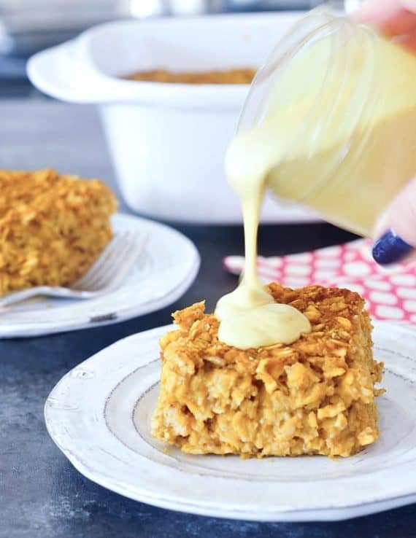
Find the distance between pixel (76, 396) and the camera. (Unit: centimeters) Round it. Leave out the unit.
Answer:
73
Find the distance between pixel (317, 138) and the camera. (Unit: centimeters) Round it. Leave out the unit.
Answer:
70
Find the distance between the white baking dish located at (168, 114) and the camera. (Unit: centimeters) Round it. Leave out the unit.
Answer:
102
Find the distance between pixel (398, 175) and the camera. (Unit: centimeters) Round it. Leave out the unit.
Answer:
72
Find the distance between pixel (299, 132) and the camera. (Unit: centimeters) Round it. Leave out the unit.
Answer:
71
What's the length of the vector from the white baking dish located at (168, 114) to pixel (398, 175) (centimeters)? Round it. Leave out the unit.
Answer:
33
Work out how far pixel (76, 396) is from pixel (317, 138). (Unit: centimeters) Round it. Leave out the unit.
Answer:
17
